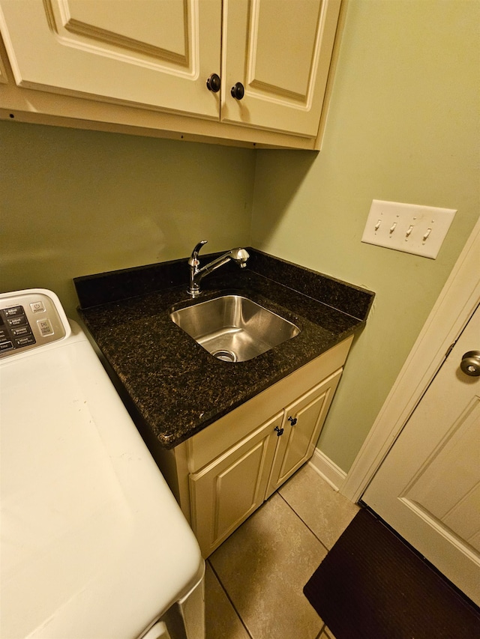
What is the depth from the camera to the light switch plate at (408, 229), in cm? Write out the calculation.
Edges: (367, 215), (447, 234)
Physical size across the view ≈ 24.8 cm
Size in pixels = √((447 − 367)² + (234 − 215)²) = 82 px
Focal length ≈ 260 px
Distance from the camera = focal length × physical size ÷ size in pixels = 260 × 24.8 ÷ 82 = 78.6 cm
